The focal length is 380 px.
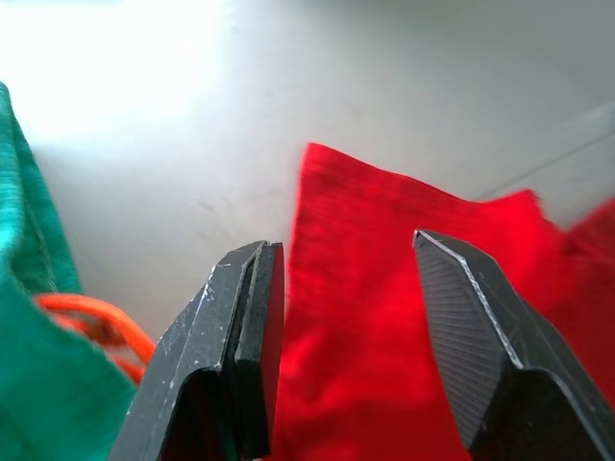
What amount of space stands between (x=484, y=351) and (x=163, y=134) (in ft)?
0.485

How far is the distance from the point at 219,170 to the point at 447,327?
11.5cm

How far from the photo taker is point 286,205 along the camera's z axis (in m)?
0.160

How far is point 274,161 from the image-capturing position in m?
0.167

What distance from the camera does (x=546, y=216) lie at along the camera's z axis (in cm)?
18.3

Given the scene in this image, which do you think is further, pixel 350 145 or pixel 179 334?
pixel 350 145

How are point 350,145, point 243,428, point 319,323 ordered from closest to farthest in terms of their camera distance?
1. point 243,428
2. point 319,323
3. point 350,145

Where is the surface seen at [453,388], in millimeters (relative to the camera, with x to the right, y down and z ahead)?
(30, 33, 77)

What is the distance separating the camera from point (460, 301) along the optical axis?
7.2cm

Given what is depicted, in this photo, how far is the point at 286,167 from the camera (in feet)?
0.550

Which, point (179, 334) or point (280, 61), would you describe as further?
point (280, 61)

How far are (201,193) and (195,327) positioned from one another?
9.9 cm

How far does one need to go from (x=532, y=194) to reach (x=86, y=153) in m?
0.206

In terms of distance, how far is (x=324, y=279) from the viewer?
143 millimetres

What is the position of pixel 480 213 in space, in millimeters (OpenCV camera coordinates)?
(82, -7, 178)

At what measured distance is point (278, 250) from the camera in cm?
8.1

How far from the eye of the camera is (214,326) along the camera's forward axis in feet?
0.207

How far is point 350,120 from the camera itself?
0.184m

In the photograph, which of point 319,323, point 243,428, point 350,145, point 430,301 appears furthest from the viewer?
point 350,145

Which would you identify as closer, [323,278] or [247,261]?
[247,261]

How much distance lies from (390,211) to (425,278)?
0.247 ft

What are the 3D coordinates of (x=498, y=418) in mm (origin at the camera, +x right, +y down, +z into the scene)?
(31, 31, 62)

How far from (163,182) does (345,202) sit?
0.076 metres
